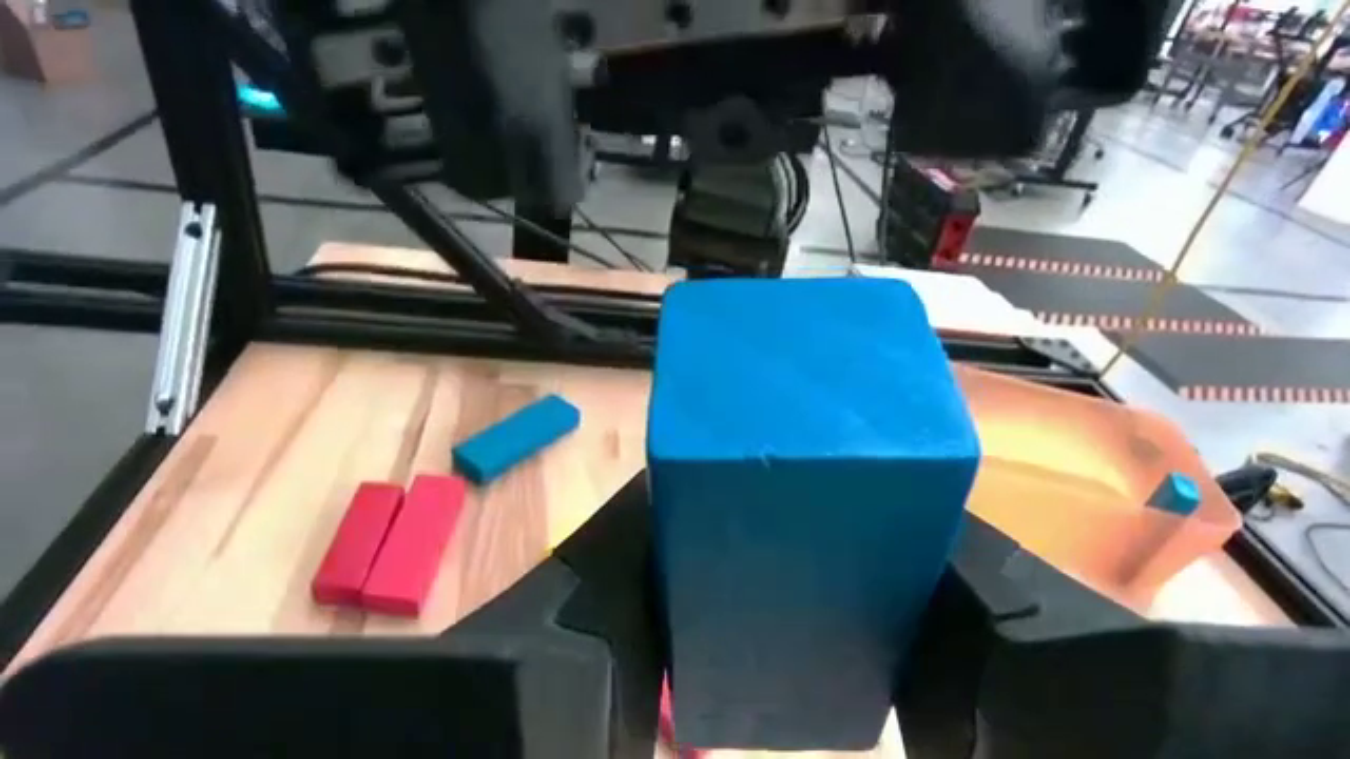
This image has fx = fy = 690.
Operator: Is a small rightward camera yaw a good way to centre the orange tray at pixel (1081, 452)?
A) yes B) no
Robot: A
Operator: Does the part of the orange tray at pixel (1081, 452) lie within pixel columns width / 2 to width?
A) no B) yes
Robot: B
